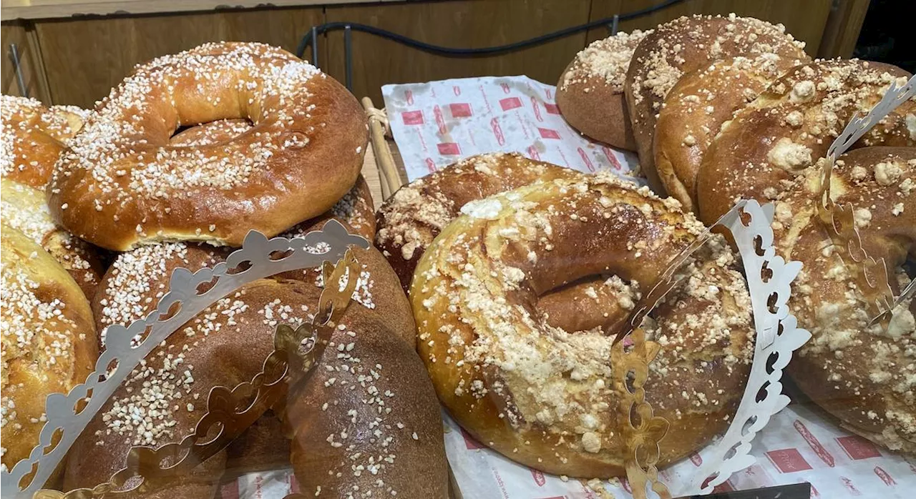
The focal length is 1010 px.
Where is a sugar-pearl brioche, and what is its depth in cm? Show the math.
Pixel: (216, 175)
Opposite edges: (49, 189), (362, 114)
Size in the image = √((362 - 49)² + (189 - 114)²) = 322 px
Real size ≈ 27.0 cm
Distance = focal length × real size / size in the image = 1010 × 27.0 / 322 = 84.7 cm
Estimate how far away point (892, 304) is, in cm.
73.1
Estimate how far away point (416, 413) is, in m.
0.738
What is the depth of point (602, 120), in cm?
117.6
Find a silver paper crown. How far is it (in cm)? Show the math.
Pixel: (766, 342)
Opposite edges: (722, 482), (771, 205)
Size in the image = √((771 - 722)² + (482 - 205)²) = 281 px
Real size ≈ 19.9 cm
Distance = focal length × real size / size in the image = 1010 × 19.9 / 281 = 71.5 cm
